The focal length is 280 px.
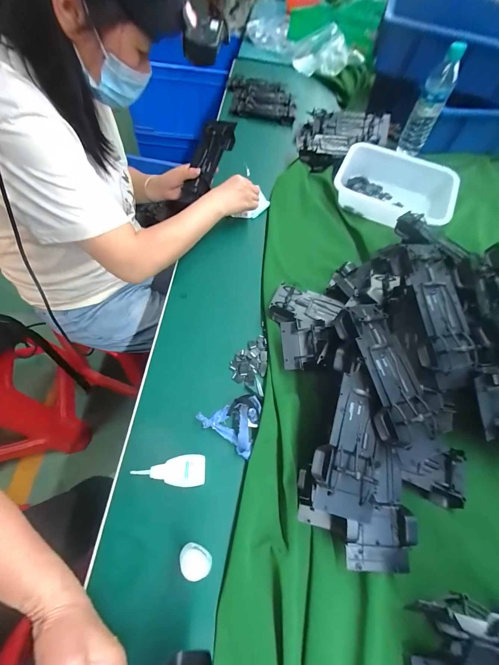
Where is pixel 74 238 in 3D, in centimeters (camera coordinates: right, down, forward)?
(-26.5, -14.2, 43.0)

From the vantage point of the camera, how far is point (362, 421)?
0.334 meters

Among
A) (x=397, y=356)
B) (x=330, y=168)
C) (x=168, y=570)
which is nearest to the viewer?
(x=168, y=570)

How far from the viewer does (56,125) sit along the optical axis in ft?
1.254

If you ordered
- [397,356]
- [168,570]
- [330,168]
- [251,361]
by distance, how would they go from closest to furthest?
[168,570]
[397,356]
[251,361]
[330,168]

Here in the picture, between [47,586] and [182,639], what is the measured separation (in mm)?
135

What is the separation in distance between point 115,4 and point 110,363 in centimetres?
96.3

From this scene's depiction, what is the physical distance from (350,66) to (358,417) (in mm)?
1227

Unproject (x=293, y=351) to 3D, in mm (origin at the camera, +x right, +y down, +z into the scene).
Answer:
(66, 29, 424)

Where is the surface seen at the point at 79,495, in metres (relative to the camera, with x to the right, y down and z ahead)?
(-0.337, 0.324, 0.565)

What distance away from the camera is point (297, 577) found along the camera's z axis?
0.992ft

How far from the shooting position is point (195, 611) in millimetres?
285

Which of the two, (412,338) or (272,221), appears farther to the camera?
(272,221)

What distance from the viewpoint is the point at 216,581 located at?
0.302m

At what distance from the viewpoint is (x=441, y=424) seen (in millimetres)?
344

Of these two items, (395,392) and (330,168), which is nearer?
(395,392)

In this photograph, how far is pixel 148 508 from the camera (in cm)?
33.7

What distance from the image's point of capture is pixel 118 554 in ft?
1.017

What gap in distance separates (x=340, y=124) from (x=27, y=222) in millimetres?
754

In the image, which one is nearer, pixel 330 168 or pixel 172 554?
pixel 172 554

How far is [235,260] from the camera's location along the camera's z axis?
59.2cm

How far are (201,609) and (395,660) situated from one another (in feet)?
0.681

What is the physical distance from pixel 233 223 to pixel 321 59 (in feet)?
2.735
